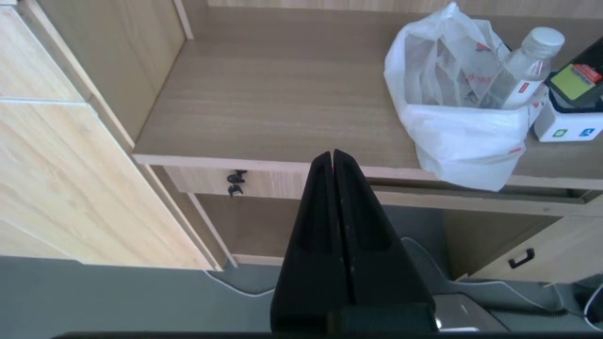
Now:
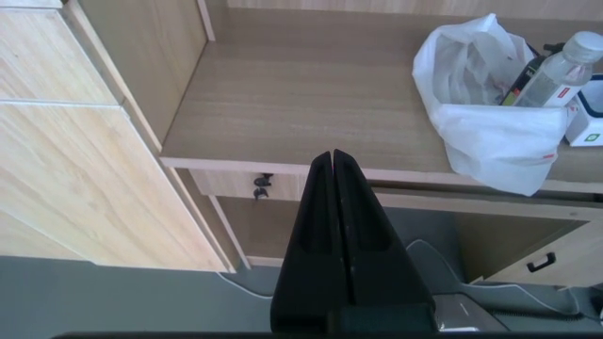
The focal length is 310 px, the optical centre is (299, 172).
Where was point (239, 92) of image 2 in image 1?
[215, 90]
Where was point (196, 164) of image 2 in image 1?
[171, 161]
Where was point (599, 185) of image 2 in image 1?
[566, 180]
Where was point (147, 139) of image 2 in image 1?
[118, 136]
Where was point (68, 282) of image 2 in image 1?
[55, 281]
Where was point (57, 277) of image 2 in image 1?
[45, 276]
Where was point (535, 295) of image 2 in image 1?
[520, 291]
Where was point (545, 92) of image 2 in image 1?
[506, 88]
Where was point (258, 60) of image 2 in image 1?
[235, 58]
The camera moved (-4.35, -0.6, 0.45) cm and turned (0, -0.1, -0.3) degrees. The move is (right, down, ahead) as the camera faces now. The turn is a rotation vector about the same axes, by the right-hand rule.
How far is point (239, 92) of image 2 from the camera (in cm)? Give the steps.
Match in image 1: (215, 90)
Lens distortion: small
Corrected for the turn = (215, 90) rotated by (0, 0.1, 0.3) degrees = (216, 90)
Disparity in x = 216 - 239 = -23 px
Pixels from centre = 216 - 299 = -83 px
Depth = (focal length * move right - pixels from centre * move ahead) / disparity = (310 * (-4.35) - (-83) * 0.45) / (-23) = (-1348.5 - (-37.35)) / (-23) = -1311.15 / (-23) = 57.0 cm
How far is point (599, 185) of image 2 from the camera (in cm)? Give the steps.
Match in image 1: (566, 180)
Lens distortion: small
Corrected for the turn = (566, 180) rotated by (0, 0.1, 0.3) degrees = (567, 181)
Disparity in x = 567 - 599 = -32 px
Pixels from centre = 567 - 299 = 268 px
Depth = (focal length * move right - pixels from centre * move ahead) / disparity = (310 * (-4.35) - 268 * 0.45) / (-32) = (-1348.5 - 120.6) / (-32) = -1469.1 / (-32) = 45.9 cm
